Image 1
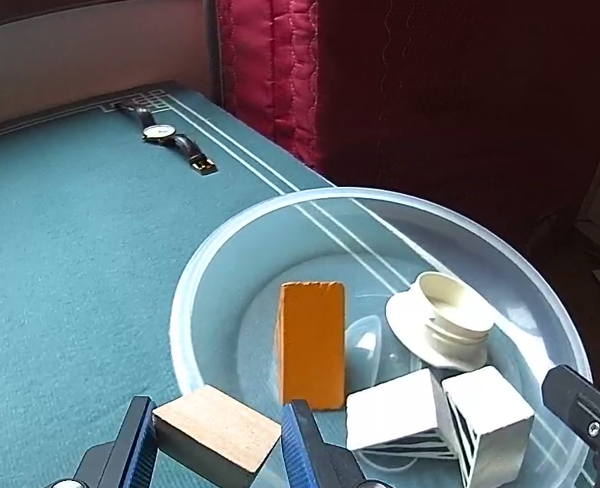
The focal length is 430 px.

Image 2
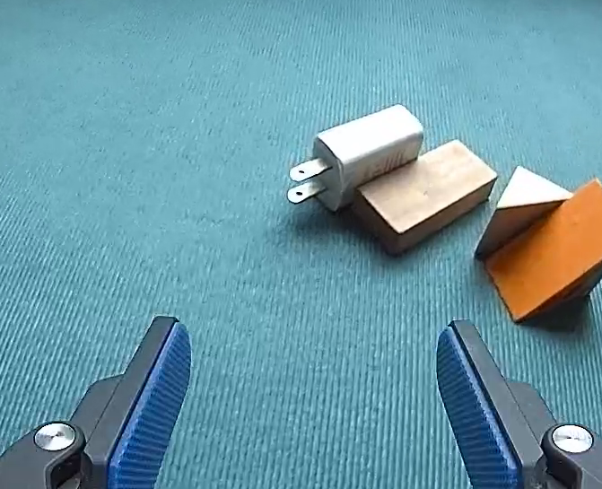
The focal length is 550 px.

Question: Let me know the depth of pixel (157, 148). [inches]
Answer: 9.6

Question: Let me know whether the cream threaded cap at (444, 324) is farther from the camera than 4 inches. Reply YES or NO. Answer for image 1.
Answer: YES

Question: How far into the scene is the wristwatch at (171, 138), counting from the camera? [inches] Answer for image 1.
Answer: 14.9

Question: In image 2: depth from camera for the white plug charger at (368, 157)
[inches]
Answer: 8.3

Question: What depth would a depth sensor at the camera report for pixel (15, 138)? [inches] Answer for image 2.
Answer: 9.5

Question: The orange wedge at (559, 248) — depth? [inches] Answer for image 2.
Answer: 7.8

